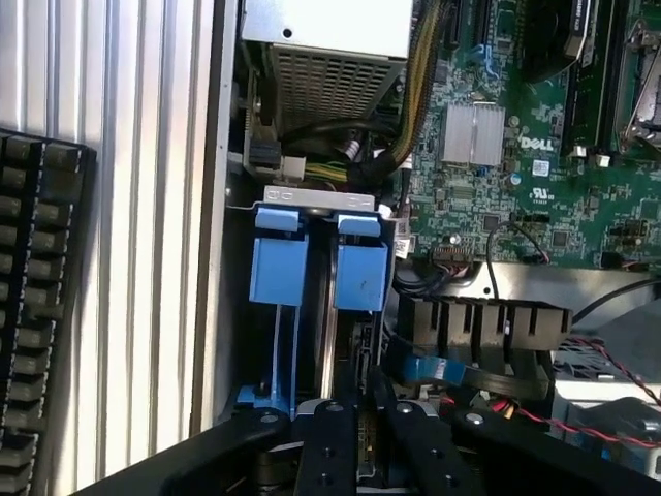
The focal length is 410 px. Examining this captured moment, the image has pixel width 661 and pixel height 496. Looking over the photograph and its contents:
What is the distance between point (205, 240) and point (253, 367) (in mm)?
100

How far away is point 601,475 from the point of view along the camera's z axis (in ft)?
0.26

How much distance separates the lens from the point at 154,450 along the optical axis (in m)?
0.33

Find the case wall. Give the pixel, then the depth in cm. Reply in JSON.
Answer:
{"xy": [217, 258], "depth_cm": 14.8}

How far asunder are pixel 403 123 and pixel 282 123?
71 mm

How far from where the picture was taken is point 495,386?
0.728ft

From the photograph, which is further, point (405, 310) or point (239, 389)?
point (405, 310)

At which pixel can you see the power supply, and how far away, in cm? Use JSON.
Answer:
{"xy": [321, 61], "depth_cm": 15.9}

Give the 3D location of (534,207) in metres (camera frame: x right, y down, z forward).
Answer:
(0.160, -0.036, 0.315)

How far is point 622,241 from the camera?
0.32 meters

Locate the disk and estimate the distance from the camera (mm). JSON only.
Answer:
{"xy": [331, 309], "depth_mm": 176}

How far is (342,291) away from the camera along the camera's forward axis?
16.7cm

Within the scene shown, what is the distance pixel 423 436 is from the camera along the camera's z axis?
0.09 metres

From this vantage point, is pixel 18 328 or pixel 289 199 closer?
pixel 289 199

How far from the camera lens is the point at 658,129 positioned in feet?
1.03

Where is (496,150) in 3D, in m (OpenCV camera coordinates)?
(0.123, -0.076, 0.299)

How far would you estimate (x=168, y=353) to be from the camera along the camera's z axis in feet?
1.08

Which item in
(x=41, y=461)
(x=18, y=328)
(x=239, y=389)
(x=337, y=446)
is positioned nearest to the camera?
(x=337, y=446)

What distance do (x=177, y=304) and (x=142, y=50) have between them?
0.20 metres

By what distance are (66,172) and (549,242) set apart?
362 mm
